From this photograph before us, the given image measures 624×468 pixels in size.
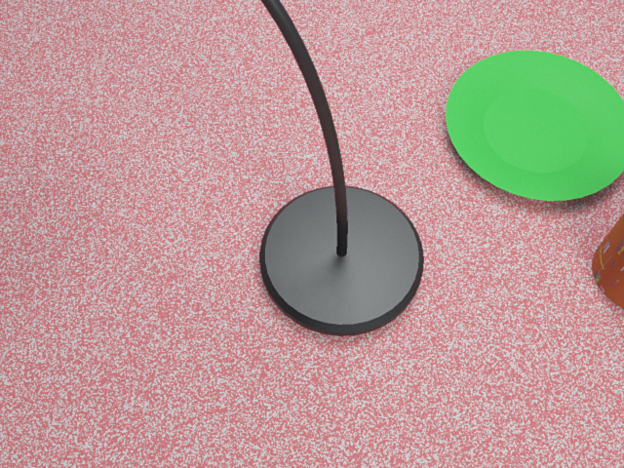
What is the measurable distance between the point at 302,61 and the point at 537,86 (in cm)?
36.4

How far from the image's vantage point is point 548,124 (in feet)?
2.252

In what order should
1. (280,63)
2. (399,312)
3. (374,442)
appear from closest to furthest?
1. (374,442)
2. (399,312)
3. (280,63)

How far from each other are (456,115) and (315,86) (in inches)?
10.86

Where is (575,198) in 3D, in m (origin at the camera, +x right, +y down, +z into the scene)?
(0.230, -0.031, 0.632)

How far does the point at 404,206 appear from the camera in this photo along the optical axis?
64.7 cm

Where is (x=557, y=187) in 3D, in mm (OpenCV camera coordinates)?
(217, -41, 642)

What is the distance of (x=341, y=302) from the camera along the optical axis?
583 mm

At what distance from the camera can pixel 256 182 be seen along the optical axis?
2.161 feet

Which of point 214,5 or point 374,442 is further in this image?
point 214,5

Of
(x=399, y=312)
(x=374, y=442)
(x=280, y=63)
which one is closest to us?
(x=374, y=442)

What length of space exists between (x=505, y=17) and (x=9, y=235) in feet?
1.752

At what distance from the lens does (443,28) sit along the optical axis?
0.749m

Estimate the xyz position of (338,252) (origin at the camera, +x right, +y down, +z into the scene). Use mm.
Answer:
(22, 15, 597)

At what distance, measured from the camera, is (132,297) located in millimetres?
604

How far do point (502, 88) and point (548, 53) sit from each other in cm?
6.0

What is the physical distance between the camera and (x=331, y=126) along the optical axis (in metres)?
0.464

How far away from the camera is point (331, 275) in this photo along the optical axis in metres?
0.595

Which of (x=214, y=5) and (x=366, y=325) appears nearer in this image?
(x=366, y=325)

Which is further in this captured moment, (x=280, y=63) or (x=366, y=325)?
(x=280, y=63)

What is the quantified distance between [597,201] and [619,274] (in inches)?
4.01

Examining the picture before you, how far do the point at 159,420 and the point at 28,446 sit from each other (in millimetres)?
98

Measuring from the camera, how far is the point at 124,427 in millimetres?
553
